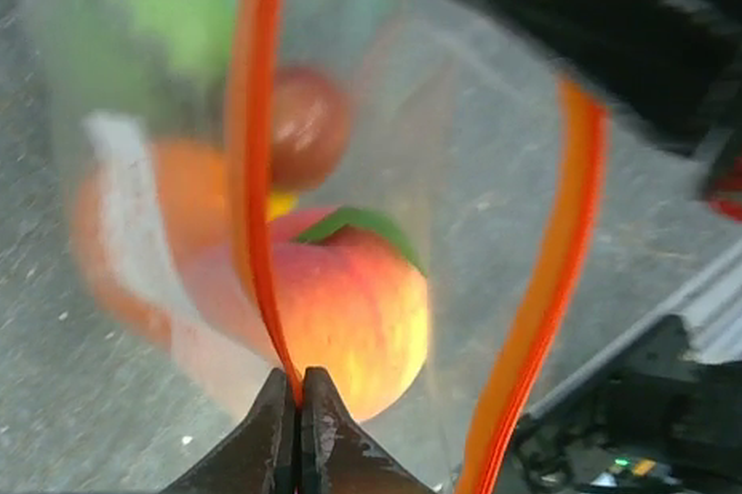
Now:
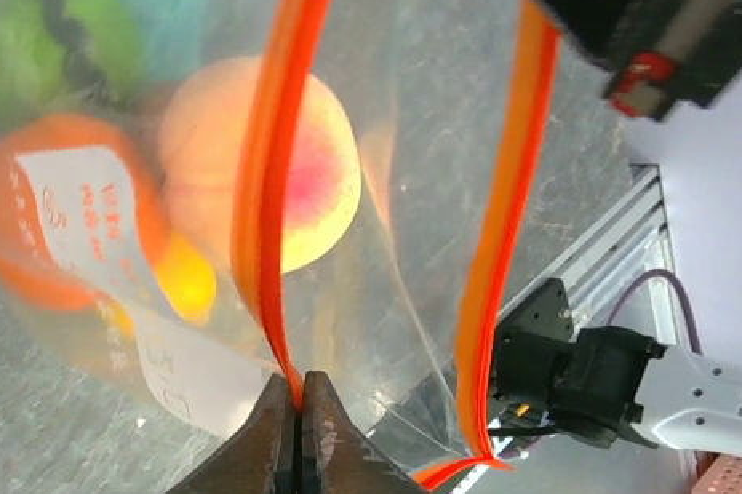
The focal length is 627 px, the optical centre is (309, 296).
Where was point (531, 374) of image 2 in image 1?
[645, 420]
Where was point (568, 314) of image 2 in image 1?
[691, 356]
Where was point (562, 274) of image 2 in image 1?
[682, 310]
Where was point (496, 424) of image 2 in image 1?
[610, 481]
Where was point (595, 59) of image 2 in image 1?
moved
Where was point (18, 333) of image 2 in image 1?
[62, 334]
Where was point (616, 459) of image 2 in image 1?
out of view
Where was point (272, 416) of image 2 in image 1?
on the gripper
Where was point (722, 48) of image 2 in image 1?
moved
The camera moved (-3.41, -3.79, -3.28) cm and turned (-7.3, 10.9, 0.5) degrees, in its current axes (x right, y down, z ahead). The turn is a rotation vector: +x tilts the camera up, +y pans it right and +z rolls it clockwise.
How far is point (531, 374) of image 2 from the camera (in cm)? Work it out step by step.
In image 1: (645, 420)
Lens distortion: small
Corrected for the turn = (645, 420) rotated by (7.3, -10.9, -0.5) degrees = (501, 330)
Disparity in y = 330 - 374 = -44 px
Pixels from centre = 330 - 296 = 34 px
Depth = (focal length · move down - pixels from centre · move ahead) / disparity = (627 · (-3.79) - 34 · (-3.28)) / (-44) = (-2376.33 - (-111.52)) / (-44) = -2264.81 / (-44) = 51.5 cm
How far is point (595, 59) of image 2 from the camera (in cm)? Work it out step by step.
In image 1: it moved, so can't triangulate
Depth by eye ≈ 15.5 cm
